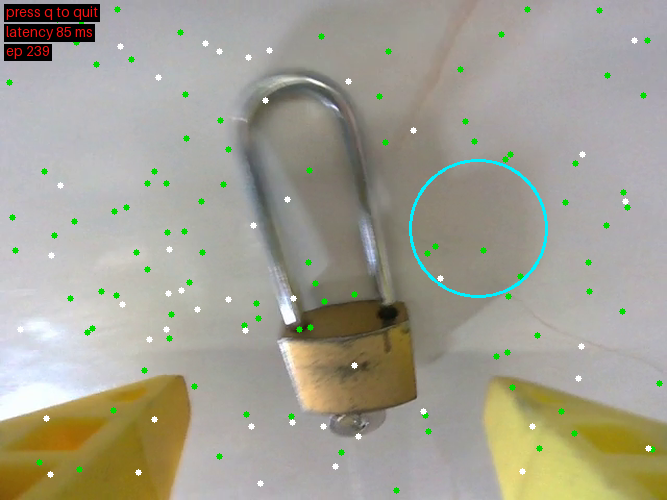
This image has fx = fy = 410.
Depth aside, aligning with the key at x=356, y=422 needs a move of one centimetre right and two centimetres down.
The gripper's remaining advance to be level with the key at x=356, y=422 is one centimetre.
